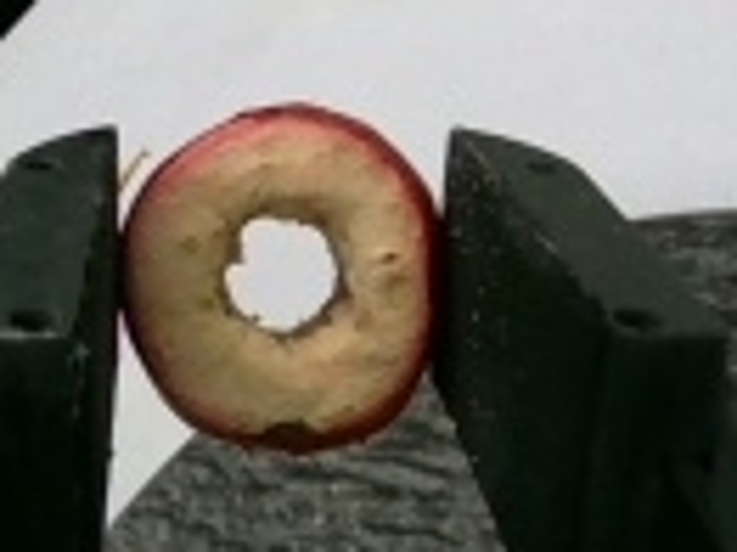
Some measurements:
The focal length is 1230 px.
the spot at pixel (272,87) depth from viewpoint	38.9 centimetres
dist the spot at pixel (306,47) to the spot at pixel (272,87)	2.1 centimetres
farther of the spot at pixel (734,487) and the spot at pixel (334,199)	the spot at pixel (334,199)
